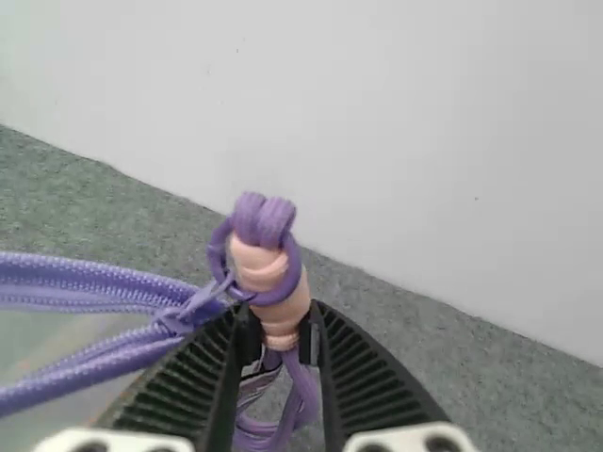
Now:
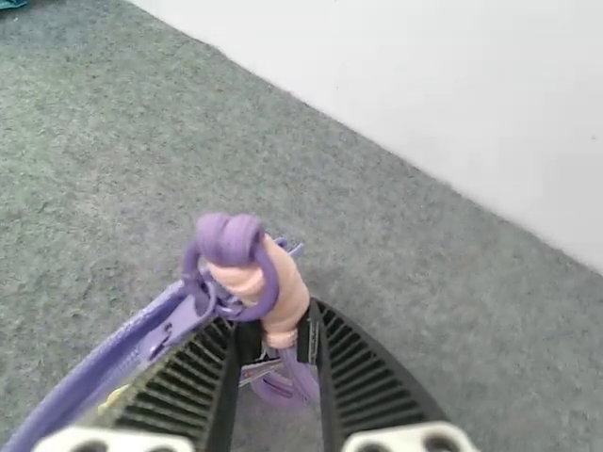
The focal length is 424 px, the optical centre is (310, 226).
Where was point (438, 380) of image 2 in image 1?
out of view
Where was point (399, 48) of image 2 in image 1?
[289, 142]
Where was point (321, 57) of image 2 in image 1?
[217, 160]
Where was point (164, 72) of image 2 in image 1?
[47, 188]
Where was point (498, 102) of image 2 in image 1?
[387, 180]
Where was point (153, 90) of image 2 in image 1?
[32, 205]
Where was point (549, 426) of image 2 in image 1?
out of view
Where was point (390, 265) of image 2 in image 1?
hidden
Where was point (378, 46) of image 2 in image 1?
[269, 143]
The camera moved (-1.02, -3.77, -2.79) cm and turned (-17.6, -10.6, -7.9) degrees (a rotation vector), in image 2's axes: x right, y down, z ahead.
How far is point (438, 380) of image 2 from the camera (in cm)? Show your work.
Match in image 1: out of view, so can't triangulate
Depth ≈ 36.4 cm
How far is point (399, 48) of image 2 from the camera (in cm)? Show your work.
Match in image 1: (289, 142)
Lens distortion: small
With the camera's turn undone = (289, 142) rotated by (17.6, 10.6, 7.9) degrees = (394, -6)
Shift in y = -6 − 48 = -54 px
Pixels from centre = -6 − 226 = -232 px
Depth = (focal length × move down − pixels from centre × move ahead) ÷ shift = (424 × (-3.77) − (-232) × (-2.79)) ÷ (-54) = (-1598.48 − 647.28) ÷ (-54) = -2245.76 ÷ (-54) = 41.6 cm
